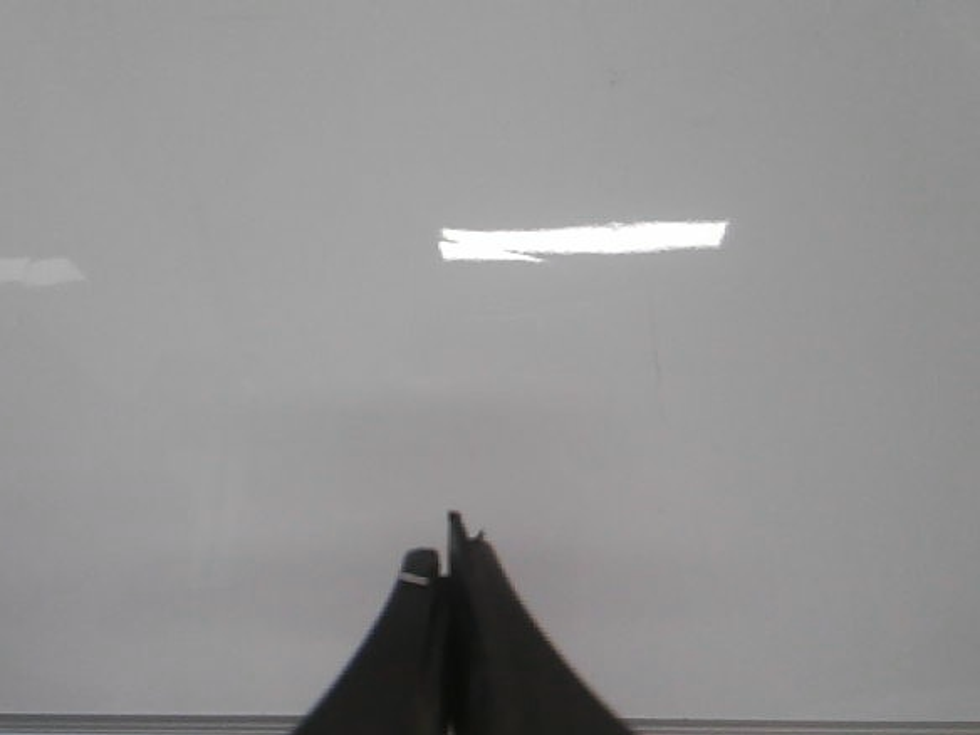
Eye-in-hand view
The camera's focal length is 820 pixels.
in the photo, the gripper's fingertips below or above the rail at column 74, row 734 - above
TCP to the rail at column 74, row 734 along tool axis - 0.20 m
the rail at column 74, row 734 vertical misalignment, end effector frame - down by 0.21 m
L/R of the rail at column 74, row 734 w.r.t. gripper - left
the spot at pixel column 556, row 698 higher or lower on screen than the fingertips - lower
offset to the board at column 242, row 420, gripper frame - left by 0.09 m, down by 0.07 m, forward by 0.23 m
